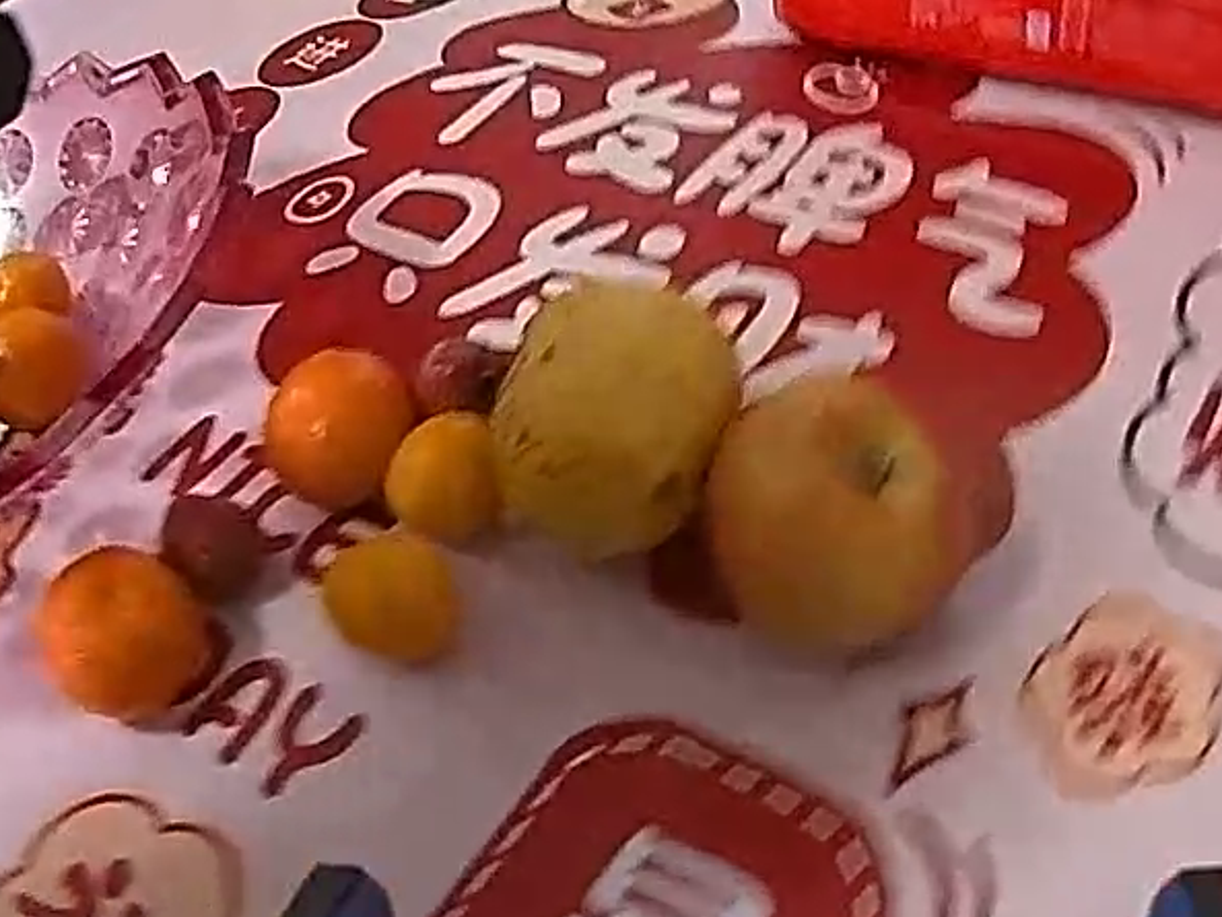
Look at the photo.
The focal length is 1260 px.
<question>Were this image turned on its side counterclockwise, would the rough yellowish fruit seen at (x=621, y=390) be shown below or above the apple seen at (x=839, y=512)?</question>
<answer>Below</answer>
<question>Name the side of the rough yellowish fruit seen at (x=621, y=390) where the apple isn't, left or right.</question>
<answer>Left</answer>
